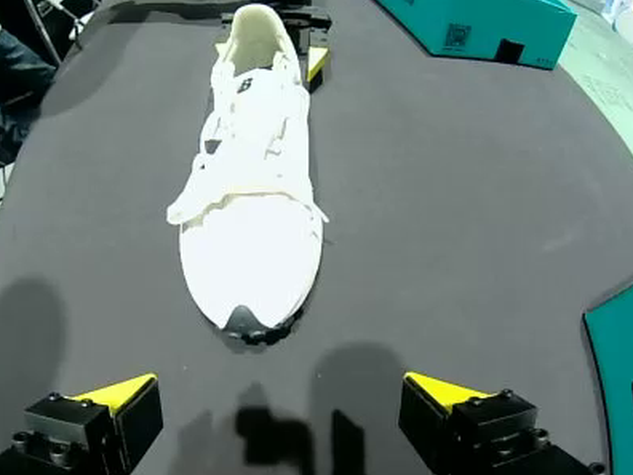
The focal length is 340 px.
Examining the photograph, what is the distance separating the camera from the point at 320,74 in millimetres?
396

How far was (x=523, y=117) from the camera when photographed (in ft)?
1.26

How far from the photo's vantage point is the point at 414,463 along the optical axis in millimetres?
195

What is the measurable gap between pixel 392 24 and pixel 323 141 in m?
0.33

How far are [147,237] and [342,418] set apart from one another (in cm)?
22.0

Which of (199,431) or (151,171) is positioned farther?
(151,171)

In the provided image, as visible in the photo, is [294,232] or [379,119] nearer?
[294,232]

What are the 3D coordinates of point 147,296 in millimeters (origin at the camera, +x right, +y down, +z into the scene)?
(-136, 47, 247)

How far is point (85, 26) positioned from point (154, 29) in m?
0.27

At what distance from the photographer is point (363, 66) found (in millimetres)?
410

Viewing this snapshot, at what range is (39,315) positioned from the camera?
22.9 centimetres

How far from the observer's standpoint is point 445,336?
242 mm

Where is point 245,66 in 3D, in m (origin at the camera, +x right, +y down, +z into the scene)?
(-0.063, -0.162, 0.286)

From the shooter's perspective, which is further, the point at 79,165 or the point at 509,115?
the point at 509,115

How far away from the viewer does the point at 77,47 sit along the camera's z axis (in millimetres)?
483

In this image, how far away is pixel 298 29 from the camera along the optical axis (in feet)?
1.18

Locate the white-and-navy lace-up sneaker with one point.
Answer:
[250, 211]

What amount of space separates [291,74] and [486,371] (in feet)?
0.95
